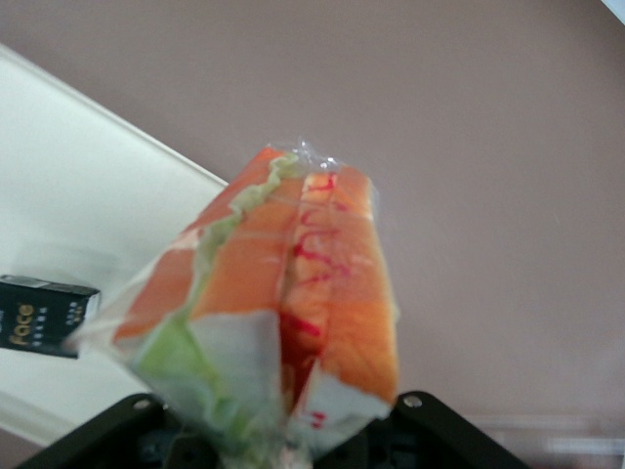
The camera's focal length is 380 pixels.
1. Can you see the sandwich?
yes
